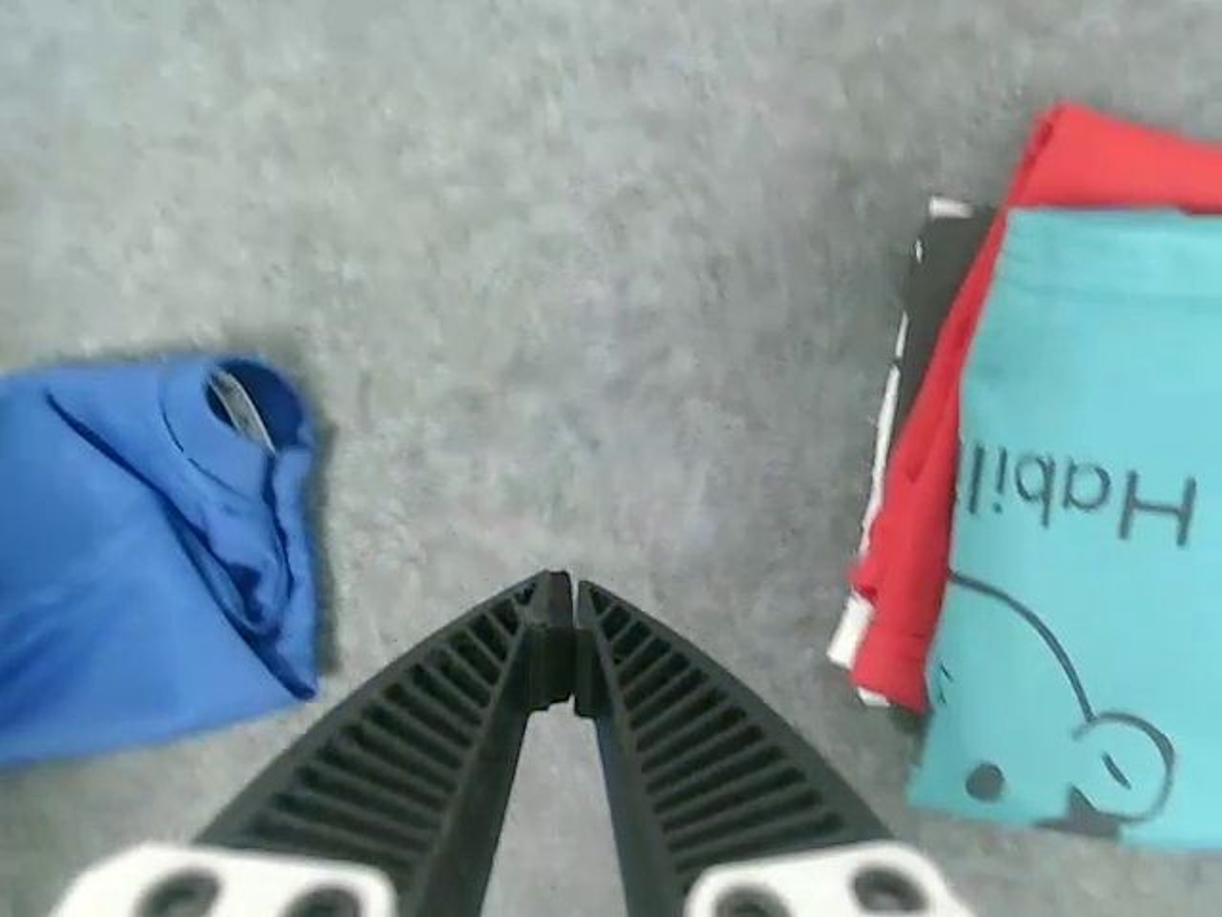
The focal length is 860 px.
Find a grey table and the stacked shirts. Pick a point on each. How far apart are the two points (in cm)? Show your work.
Grey table: pixel (573, 232), depth: about 30.3 cm
Stacked shirts: pixel (1068, 518), depth: about 22.6 cm
Gap across the image: about 16.5 cm
Depth gap = 30.3 - 22.6 = 7.7 cm
Distance = sqrt(gap across the image^2 + depth gap^2) = sqrt(16.5^2 + 7.7^2) = 18.2 cm
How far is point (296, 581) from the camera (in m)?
0.293
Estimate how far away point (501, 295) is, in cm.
30.2
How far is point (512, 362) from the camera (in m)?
0.300
